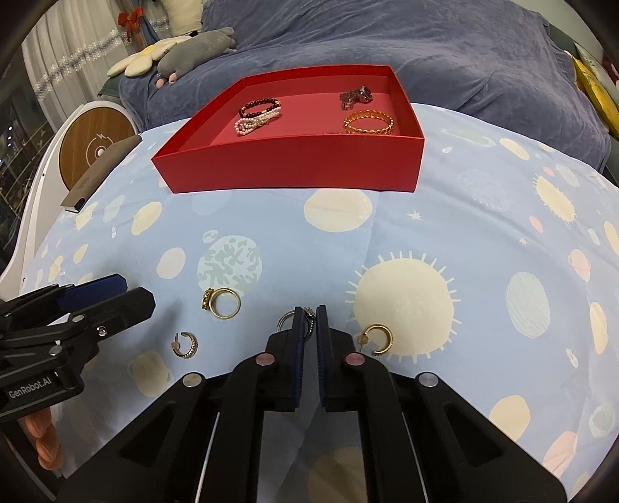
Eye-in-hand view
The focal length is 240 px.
(1) camera to the spot at pixel (106, 203) longer than camera to the spot at pixel (319, 153)? Yes or no?
Solution: yes
(2) Find the depth of the spot at pixel (278, 246). Roughly is fine. Use a full sentence.
Solution: From the lens, the spot at pixel (278, 246) is about 163 mm away.
(3) From the camera, how far is the spot at pixel (412, 261)? Roughly is fine. Use a full sentence.
Solution: Relative to the camera, the spot at pixel (412, 261) sits at a depth of 141 mm.
(4) If I'm looking through this camera, how far away is the spot at pixel (391, 315)? Roughly is fine. Use a full sentence.
Solution: In camera coordinates, the spot at pixel (391, 315) has a depth of 125 mm.
(5) Camera distance of the spot at pixel (513, 231)? Roughly is fine. Use a full sentence.
Solution: The spot at pixel (513, 231) has a depth from the camera of 137 mm.
(6) Checking: how far is the spot at pixel (352, 360) from my camera right now? Roughly is fine. Use a full sentence.
Solution: The distance between the lens and the spot at pixel (352, 360) is 77 mm.
